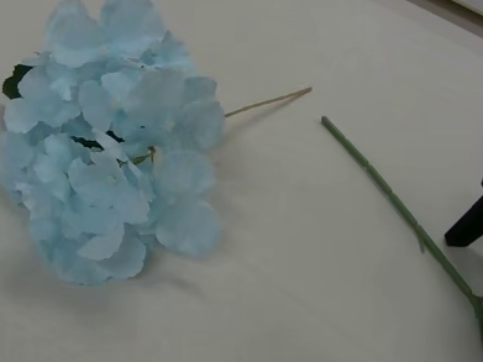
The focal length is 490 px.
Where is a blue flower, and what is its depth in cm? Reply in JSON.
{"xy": [109, 140], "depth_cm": 26.0}
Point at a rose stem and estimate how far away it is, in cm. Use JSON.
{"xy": [393, 200], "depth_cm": 39.6}
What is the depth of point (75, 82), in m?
0.288
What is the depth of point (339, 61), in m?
0.501
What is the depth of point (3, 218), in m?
0.315
